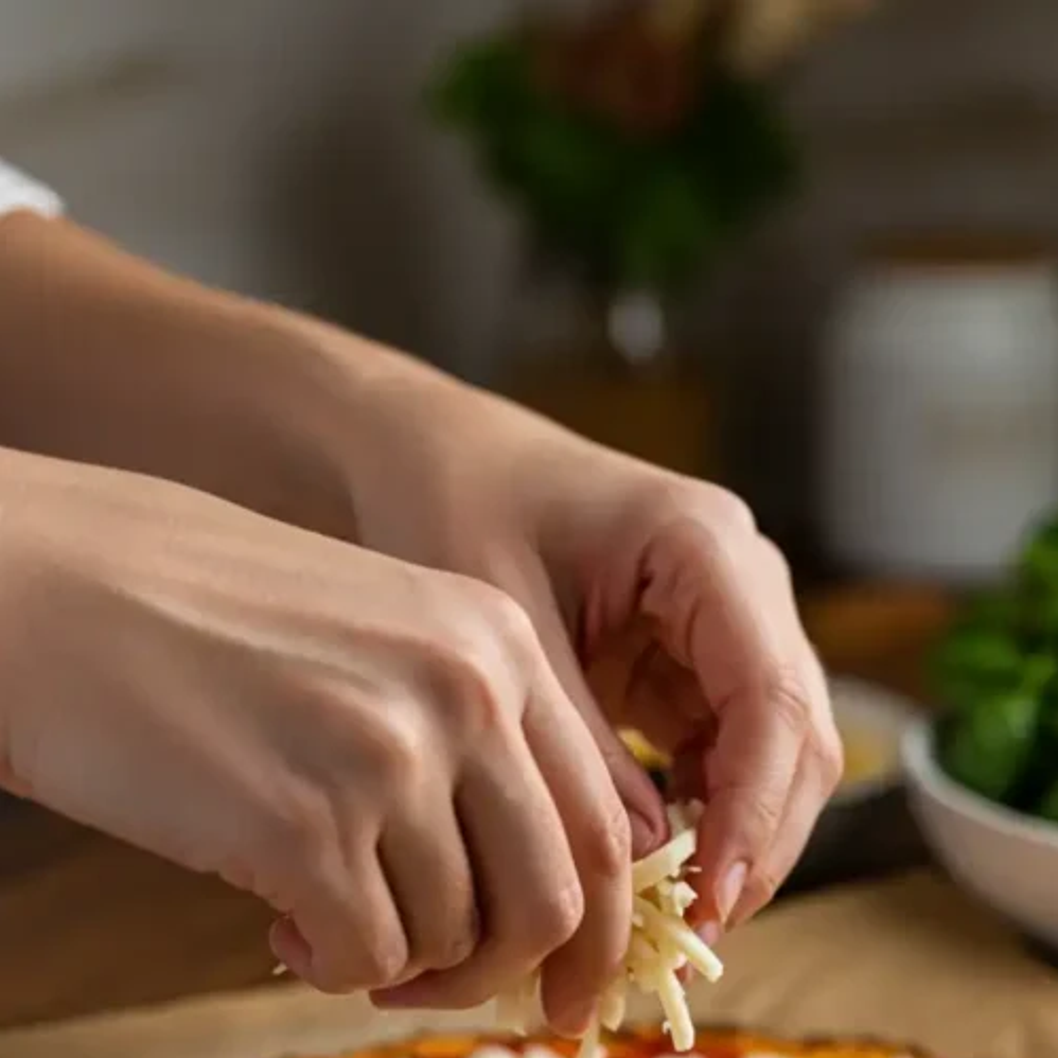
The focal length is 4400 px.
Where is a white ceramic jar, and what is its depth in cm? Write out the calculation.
Pixel: (948, 410)
Edges: (902, 573), (997, 253)
Size in the image = √((997 − 902)² + (573 − 253)²) = 334 px
True size ≈ 12.1 cm
Depth = focal length × true size ÷ size in the image = 4400 × 12.1 ÷ 334 = 159.4 cm
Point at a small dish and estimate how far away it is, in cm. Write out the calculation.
Pixel: (866, 791)
Edges: (847, 880), (883, 688)
Size in the image = √((883 − 847)² + (880 − 688)²) = 195 px
True size ≈ 5.6 cm
Depth = focal length × true size ÷ size in the image = 4400 × 5.6 ÷ 195 = 126.4 cm
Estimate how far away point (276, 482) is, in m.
1.027
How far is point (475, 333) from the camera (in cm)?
176.5
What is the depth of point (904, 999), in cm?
112.0
